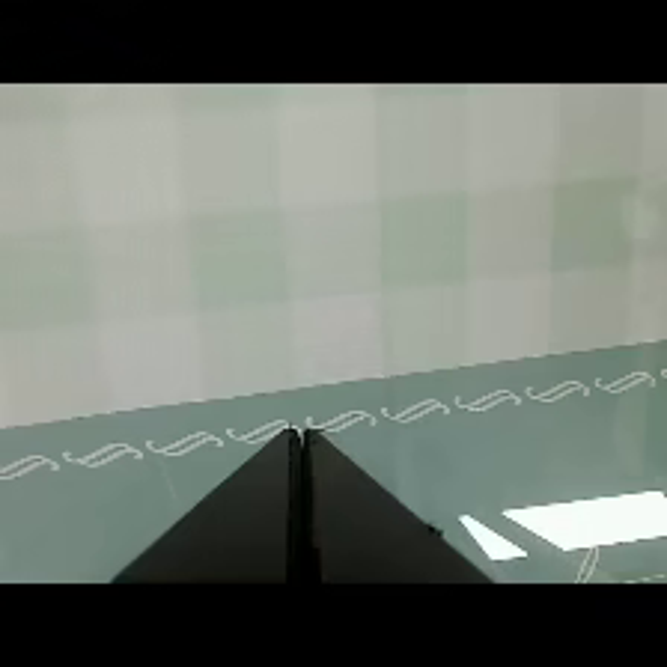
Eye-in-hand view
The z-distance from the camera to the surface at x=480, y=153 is 29.7 cm.
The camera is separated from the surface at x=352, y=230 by 29.6 cm.
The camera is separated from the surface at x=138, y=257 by 28.3 cm.
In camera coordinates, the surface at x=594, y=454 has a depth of 35.1 cm.
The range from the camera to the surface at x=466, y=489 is 34.3 cm.
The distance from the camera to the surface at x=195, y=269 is 28.9 cm.
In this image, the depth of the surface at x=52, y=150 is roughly 26.6 cm.
